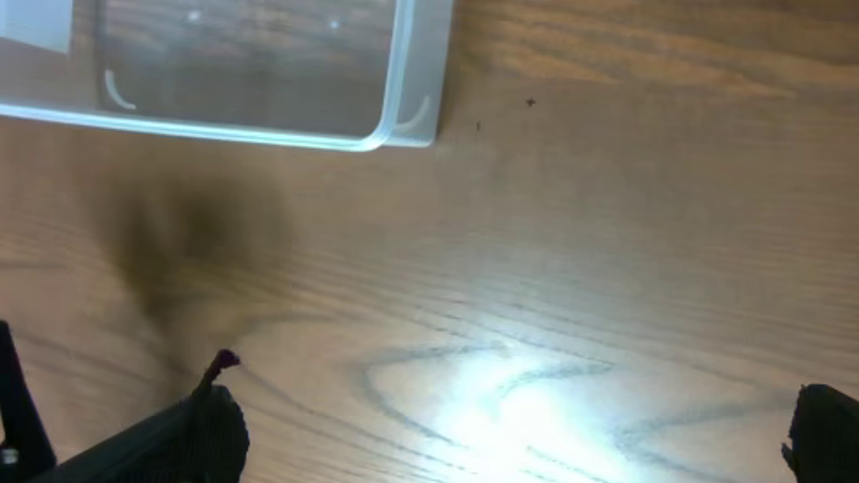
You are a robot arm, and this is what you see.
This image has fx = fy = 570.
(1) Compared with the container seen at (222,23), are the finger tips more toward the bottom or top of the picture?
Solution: bottom
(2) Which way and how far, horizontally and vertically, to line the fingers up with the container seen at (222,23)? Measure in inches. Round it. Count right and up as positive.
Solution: [-9, 1]
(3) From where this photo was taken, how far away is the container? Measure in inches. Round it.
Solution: 17
